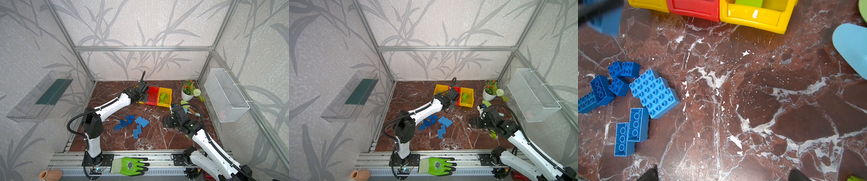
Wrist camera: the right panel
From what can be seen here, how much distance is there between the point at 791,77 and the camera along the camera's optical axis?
240 mm

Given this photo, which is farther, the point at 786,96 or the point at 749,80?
the point at 749,80

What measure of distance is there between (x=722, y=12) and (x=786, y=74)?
0.510 ft

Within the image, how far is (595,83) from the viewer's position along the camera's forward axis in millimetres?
337

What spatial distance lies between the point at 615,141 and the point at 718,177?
22.8cm

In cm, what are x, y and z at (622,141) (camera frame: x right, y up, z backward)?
(-21.2, -10.2, -27.9)

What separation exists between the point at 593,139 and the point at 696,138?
0.278 metres

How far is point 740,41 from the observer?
27.7 centimetres

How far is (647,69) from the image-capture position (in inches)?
12.79

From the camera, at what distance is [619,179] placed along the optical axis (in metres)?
0.287

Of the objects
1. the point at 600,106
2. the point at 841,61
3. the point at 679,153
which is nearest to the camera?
the point at 841,61

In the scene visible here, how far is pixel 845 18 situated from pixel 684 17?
31.3 cm

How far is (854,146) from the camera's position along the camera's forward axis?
0.199 m

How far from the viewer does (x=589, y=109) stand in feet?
1.114

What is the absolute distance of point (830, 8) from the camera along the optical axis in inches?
9.67

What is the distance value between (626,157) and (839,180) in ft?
1.318

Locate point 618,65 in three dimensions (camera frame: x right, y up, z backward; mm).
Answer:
(-249, 54, -324)

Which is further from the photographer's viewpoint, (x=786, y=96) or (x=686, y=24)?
(x=686, y=24)

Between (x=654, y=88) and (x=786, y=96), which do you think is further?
(x=654, y=88)

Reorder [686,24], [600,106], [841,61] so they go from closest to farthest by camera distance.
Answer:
[841,61] → [686,24] → [600,106]

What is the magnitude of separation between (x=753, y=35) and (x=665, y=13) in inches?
8.81

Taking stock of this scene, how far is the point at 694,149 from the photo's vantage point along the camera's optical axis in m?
0.258

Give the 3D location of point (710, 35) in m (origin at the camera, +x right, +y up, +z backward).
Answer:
(-0.027, 0.110, -0.297)
